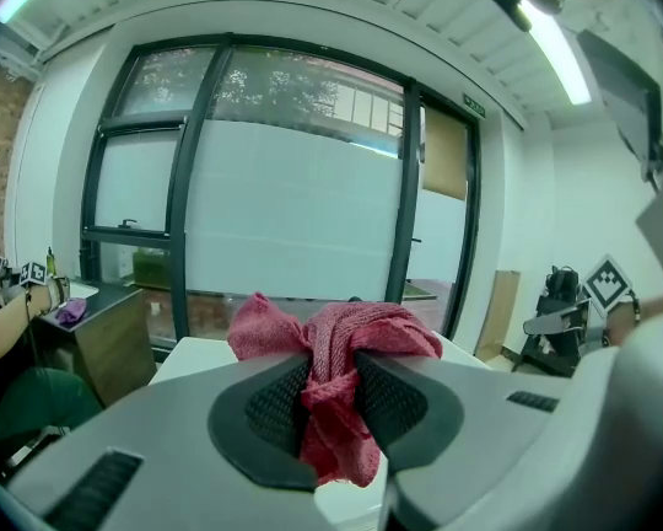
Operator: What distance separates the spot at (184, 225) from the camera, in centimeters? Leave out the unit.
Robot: 97.9
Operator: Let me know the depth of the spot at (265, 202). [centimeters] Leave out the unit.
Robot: 110.6
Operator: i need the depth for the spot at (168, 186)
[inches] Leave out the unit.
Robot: 33.8
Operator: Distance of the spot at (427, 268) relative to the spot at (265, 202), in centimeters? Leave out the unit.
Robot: 139.8
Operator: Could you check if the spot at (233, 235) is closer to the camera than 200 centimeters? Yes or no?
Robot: Yes.
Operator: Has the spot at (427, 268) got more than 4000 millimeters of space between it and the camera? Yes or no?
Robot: No.
